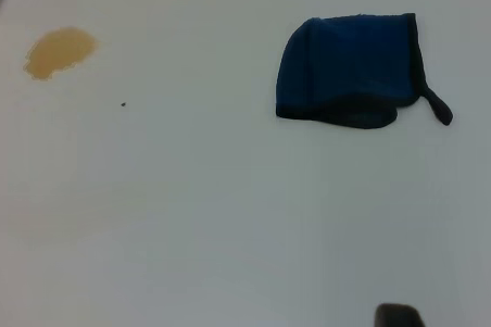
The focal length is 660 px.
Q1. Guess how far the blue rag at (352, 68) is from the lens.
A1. 60.7 cm

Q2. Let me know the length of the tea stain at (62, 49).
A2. 6.9 cm

